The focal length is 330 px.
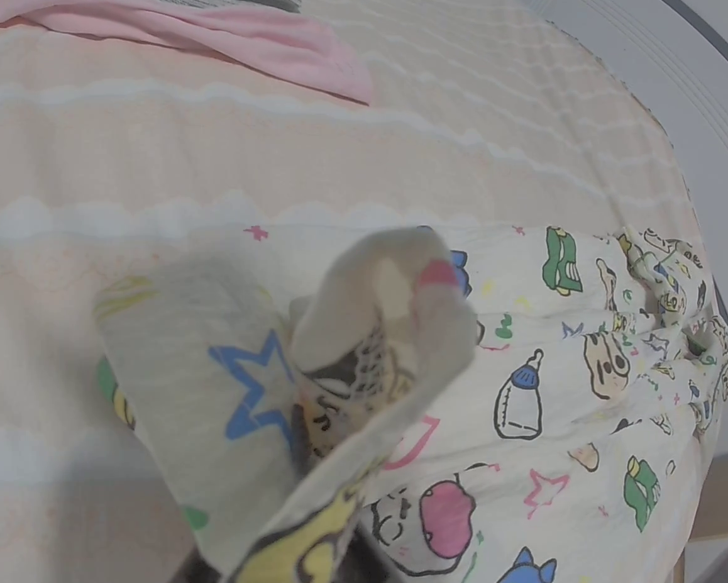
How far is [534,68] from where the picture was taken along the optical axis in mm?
514

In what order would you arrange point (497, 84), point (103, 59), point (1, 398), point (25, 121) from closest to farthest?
point (1, 398)
point (25, 121)
point (103, 59)
point (497, 84)

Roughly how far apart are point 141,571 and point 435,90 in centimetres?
32.0

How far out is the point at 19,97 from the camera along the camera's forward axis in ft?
0.264

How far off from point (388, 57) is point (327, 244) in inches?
8.62

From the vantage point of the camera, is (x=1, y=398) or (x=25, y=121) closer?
(x=1, y=398)

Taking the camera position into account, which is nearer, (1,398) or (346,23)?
(1,398)

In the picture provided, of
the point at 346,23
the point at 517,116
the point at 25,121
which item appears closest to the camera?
the point at 25,121

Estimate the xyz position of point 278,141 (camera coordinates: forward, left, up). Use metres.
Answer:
(0.132, 0.035, 0.066)

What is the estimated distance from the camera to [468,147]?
8.37 inches

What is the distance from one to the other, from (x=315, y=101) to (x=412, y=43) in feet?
0.719

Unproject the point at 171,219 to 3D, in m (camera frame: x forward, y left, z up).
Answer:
(0.093, 0.062, 0.024)

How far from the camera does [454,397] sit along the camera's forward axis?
0.116 metres

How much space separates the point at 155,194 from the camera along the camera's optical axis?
94mm

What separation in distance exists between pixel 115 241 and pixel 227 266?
0.037 m

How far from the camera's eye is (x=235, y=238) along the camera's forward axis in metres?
0.100

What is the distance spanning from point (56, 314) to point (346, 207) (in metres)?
0.109

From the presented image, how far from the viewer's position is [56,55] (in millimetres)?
99

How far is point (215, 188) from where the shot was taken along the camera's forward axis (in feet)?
0.348

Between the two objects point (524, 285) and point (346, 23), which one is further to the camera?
point (346, 23)

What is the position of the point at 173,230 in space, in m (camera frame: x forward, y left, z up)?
(0.091, 0.060, 0.020)

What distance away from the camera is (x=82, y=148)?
8.7 centimetres
